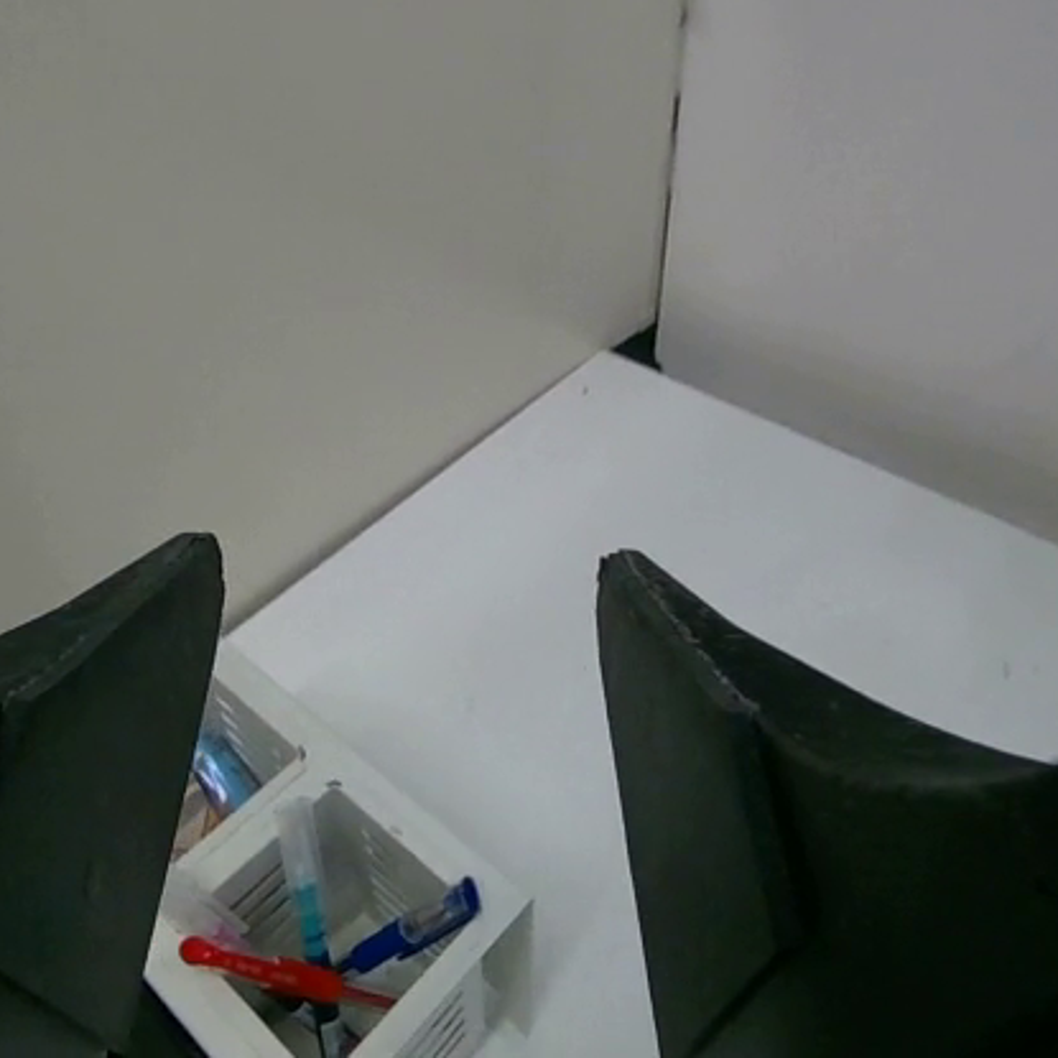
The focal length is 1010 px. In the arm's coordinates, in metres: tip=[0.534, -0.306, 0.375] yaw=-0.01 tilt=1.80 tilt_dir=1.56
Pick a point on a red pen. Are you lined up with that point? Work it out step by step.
Red pen: pixel (299, 980)
Going straight down, the gripper lands: below the image
Error right in the image ≈ -0.053 m
Error up in the image ≈ 0.053 m
Image right, in the arm's axes = (cos(yaw), sin(yaw)) = (cos(-0.01), sin(-0.01)) = (1.000, -0.010)
Image up, in the arm's axes = (-sin(yaw), cos(yaw)) = (0.010, 1.000)
Move = error right × image right + error up × image up = -0.053 × (1.000, -0.010) + 0.053 × (0.010, 1.000) = (-0.052, 0.054) m
Goal = tip + move = (0.534, -0.306) + (-0.052, 0.054) = (0.482, -0.252) m
Distance to move = √((-0.052)² + 0.054²) = 0.075 m
Lined up (within 0.02 m)? 0.075 ≥ 0.02, so no
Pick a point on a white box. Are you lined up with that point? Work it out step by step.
White box: pixel (396, 860)
Going straight down, the gripper lands: below the image
Error right in the image ≈ -0.020 m
Error up in the image ≈ 0.093 m
Image right, in the arm's axes = (cos(yaw), sin(yaw)) = (cos(-0.01), sin(-0.01)) = (1.000, -0.010)
Image up, in the arm's axes = (-sin(yaw), cos(yaw)) = (0.010, 1.000)
Move = error right × image right + error up × image up = -0.020 × (1.000, -0.010) + 0.093 × (0.010, 1.000) = (-0.019, 0.093) m
Goal = tip + move = (0.534, -0.306) + (-0.019, 0.093) = (0.515, -0.213) m
Distance to move = √((-0.019)² + 0.093²) = 0.095 m
Lined up (within 0.02 m)? 0.095 ≥ 0.02, so no
